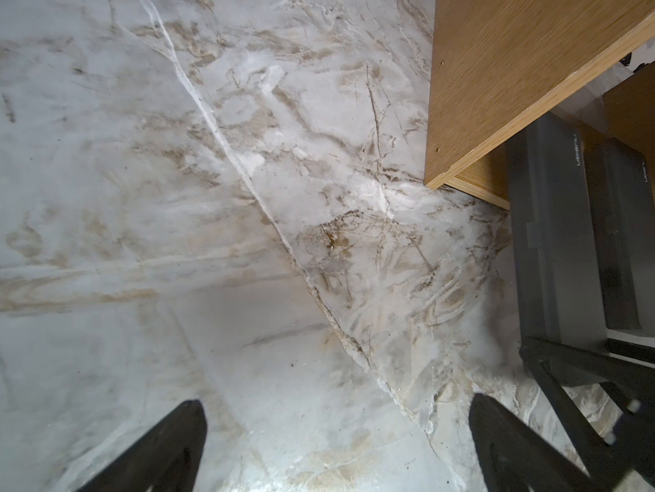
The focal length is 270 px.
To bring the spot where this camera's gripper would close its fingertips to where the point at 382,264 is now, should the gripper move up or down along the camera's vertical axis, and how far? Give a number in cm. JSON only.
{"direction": "up", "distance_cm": 4.0}

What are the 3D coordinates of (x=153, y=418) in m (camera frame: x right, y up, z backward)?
(-0.095, -0.088, -0.150)

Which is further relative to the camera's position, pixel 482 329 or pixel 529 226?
pixel 482 329

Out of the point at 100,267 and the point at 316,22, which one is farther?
the point at 316,22

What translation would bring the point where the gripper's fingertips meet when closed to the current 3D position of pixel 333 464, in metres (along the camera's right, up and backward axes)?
(0.000, -0.076, -0.077)

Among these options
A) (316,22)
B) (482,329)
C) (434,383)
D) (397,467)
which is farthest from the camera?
(316,22)

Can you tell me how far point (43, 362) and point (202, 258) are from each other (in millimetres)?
88

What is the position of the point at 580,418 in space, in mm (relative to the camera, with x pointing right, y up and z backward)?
(147, -93, -150)

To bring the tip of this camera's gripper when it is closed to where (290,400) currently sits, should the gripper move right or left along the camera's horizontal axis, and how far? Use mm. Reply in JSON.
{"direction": "left", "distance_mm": 27}

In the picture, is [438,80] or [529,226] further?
[438,80]

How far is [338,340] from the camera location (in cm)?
19.1

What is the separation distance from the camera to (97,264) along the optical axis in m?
0.160

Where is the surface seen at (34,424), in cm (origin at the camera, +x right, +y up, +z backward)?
(-14.3, -8.1, -13.6)

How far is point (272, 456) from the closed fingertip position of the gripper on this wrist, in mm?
101

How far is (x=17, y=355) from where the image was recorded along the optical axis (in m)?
0.141

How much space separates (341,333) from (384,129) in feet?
0.564

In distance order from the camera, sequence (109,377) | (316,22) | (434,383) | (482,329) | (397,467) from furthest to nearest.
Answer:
(316,22)
(482,329)
(434,383)
(397,467)
(109,377)

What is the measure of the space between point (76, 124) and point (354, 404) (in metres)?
0.240

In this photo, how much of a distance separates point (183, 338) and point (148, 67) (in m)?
0.173

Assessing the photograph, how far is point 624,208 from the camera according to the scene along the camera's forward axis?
27.1 centimetres

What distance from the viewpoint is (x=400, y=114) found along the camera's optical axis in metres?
0.262

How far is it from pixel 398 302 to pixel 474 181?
0.406ft

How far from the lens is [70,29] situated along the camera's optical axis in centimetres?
18.8

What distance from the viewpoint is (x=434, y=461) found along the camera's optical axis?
0.618 ft

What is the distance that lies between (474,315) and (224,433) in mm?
207

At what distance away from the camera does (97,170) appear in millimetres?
172

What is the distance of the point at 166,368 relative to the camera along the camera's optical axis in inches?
6.21
